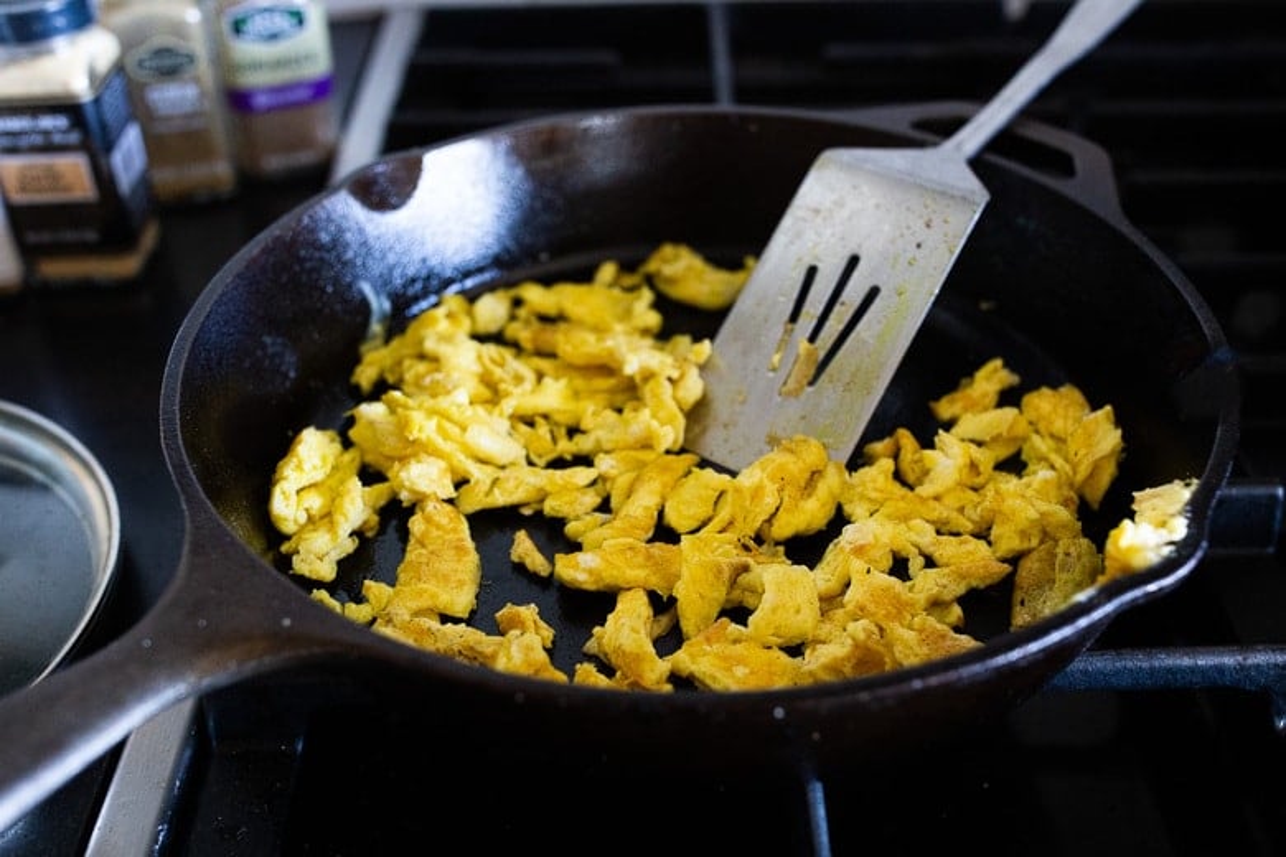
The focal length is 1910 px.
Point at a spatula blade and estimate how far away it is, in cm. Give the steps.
Pixel: (825, 285)
Edges: (719, 463), (940, 147)
Apparent size = √((940 − 719)² + (463 − 147)²) = 386 px
Physical size ≈ 10.8 cm
Depth = focal length × physical size / apparent size = 1910 × 10.8 / 386 = 53.4 cm
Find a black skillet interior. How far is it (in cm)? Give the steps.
Pixel: (633, 208)
Edges: (205, 307), (1194, 299)
Apparent size = √((1194 − 205)² + (307 − 299)²) = 989 px
Physical size ≈ 28.7 cm
Depth = focal length × physical size / apparent size = 1910 × 28.7 / 989 = 55.4 cm
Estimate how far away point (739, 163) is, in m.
0.584
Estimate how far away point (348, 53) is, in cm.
70.2
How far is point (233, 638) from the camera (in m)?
0.392
